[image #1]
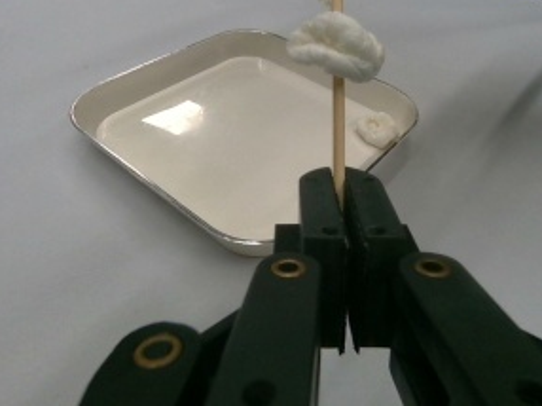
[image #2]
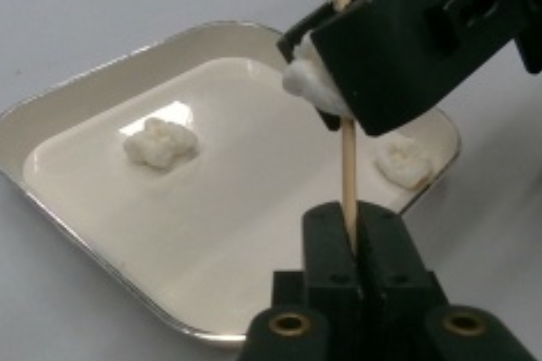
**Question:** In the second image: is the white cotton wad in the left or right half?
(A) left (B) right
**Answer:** A

